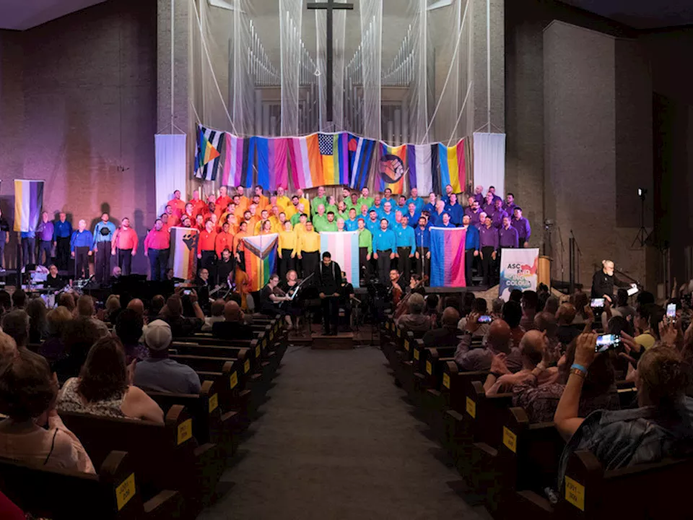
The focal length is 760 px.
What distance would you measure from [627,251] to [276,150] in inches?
331

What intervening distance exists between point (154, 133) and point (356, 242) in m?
6.70

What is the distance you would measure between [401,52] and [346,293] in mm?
8681

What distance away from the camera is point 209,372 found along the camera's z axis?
538 centimetres

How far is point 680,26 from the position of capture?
18.2m

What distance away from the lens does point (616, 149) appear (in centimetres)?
1771

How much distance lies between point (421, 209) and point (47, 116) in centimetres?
943

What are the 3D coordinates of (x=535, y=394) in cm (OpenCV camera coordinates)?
(95, 67, 383)

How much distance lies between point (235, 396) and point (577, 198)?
46.8 feet

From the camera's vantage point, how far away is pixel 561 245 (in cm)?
1824

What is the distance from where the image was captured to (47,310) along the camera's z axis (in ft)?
22.7

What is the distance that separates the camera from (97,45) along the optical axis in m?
18.5

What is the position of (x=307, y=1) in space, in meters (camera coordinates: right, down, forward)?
(-0.96, -6.32, 18.67)

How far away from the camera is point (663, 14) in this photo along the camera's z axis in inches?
695

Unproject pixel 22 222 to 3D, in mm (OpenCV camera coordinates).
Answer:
(-7098, -813, 16582)

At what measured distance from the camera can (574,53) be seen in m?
18.3

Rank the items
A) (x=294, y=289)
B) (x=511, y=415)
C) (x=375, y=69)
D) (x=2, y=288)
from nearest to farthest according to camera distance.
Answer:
(x=511, y=415) < (x=294, y=289) < (x=2, y=288) < (x=375, y=69)

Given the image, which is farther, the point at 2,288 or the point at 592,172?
the point at 592,172

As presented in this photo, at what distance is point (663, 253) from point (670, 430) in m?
16.5

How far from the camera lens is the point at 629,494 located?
8.40 ft

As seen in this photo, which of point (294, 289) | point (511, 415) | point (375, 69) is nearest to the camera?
point (511, 415)

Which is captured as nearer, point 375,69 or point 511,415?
point 511,415
